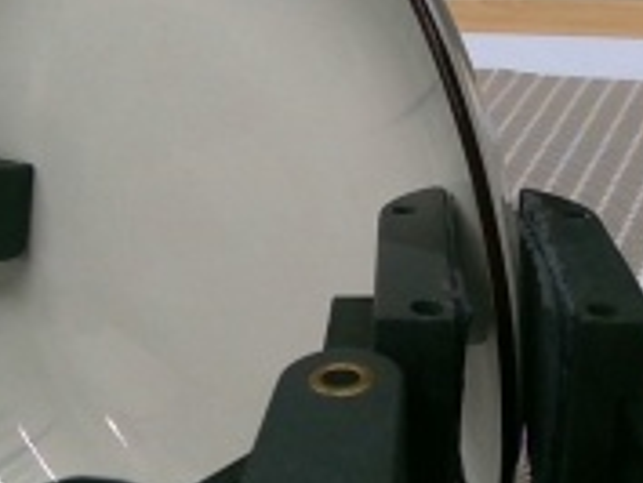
Operator: Which would the camera see as farther away: the spot at pixel (99, 56) or the spot at pixel (543, 441)?
Robot: the spot at pixel (99, 56)
Operator: Let me know the depth of the spot at pixel (19, 390).
Robot: approximately 18.9 centimeters
Operator: Find the depth of the spot at pixel (259, 190).
Robot: approximately 14.6 centimeters
Operator: How long would a straight line from the spot at pixel (641, 473) to the spot at pixel (99, 56) be?
Robot: approximately 13.6 centimeters
Operator: Please determine whether the spot at pixel (641, 473) is closer to the camera than the spot at pixel (328, 103). Answer yes or no.
Robot: yes
Operator: Depth reading at the spot at pixel (463, 234)?
Robot: approximately 10.2 centimeters
